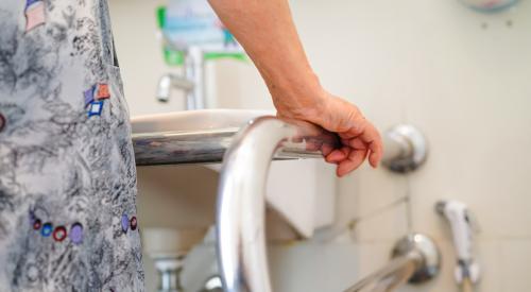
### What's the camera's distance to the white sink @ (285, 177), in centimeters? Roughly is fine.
I'd say 173 cm.

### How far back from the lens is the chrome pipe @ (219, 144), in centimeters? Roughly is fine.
That's 111 cm.

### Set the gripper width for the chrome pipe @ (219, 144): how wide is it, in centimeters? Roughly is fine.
Somewhere near 4 cm.

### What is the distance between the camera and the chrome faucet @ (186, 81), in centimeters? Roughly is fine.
The camera is 199 cm from the chrome faucet @ (186, 81).

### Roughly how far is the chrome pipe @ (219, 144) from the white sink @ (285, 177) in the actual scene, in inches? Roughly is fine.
Straight line: 25 in.

